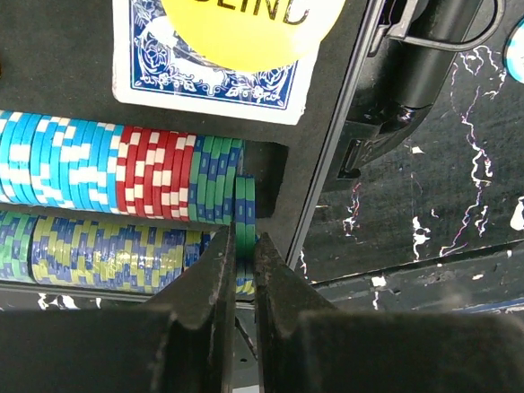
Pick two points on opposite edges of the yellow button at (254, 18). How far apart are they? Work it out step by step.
Real span ≈ 4.5 cm
Edge pixels: (169, 18), (336, 18)
Span in pixels = 336 − 169 = 167 px
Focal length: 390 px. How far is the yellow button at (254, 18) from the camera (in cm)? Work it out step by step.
Distance = focal length × real span ÷ span in pixels = 390 × 4.5 ÷ 167 = 10.5 cm
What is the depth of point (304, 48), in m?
0.110
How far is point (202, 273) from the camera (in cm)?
9.5
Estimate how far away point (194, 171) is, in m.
0.146
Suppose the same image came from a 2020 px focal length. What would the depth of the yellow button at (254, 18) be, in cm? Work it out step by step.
Distance = focal length × real span ÷ span in pixels = 2020 × 4.5 ÷ 167 = 54.4 cm
